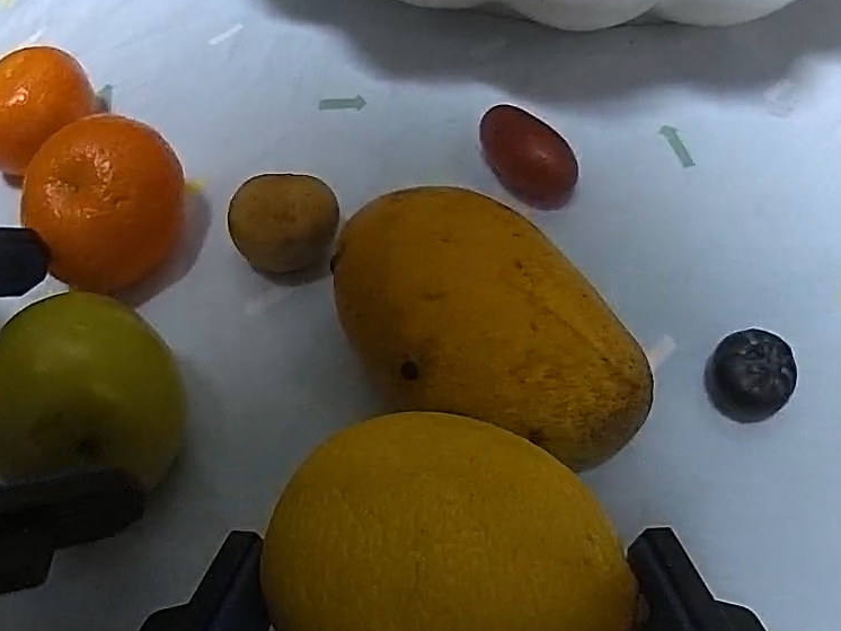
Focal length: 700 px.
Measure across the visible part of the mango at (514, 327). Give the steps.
True size ≈ 7.1 cm
Edge pixels: (332, 265), (652, 374)
Apparent size = √((652 - 332)² + (374 - 265)²) = 338 px
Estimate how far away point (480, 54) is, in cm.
21.0
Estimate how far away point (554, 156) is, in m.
0.173
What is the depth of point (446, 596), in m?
0.089
